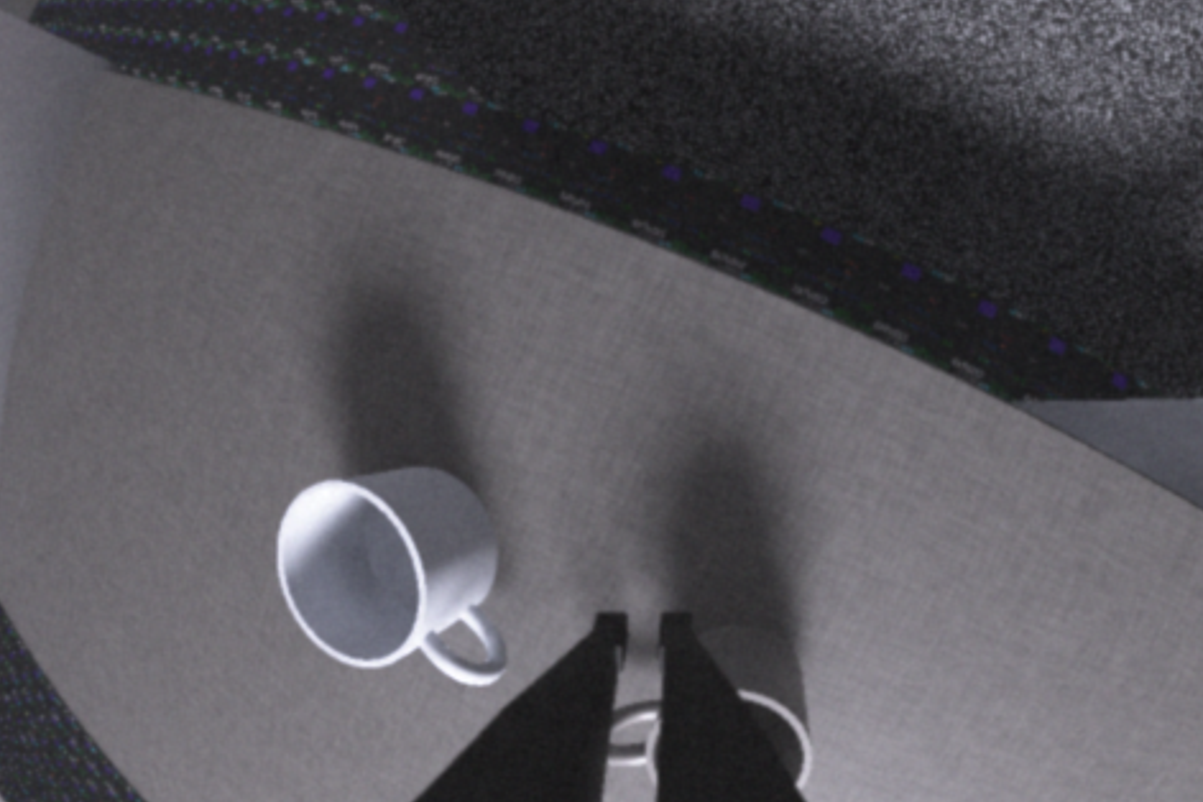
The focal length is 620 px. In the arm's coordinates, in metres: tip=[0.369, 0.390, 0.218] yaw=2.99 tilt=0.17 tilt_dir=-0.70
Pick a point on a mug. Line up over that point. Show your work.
Mug: at (374, 570)
Where the gripper would land: (707, 510)
Offset right in the image: about -0.195 m
Offset up in the image: about -0.044 m
Image right, in the arm's axes = (cos(yaw), sin(yaw)) = (cos(2.99), sin(2.99)) = (-0.989, 0.151)
Image up, in the arm's axes = (-sin(yaw), cos(yaw)) = (-0.151, -0.989)
Move = offset right * image right + offset up * image up = -0.195 * (-0.989, 0.151) + (-0.044) * (-0.151, -0.989) = (0.199, 0.014) m
Goal = tip + move = (0.369, 0.390) + (0.199, 0.014) = (0.568, 0.404) m
Distance to move = sqrt(0.199^2 + 0.014^2) = 0.199 m
Lined up already (within 0.02 m)? 0.199 >= 0.02, so no
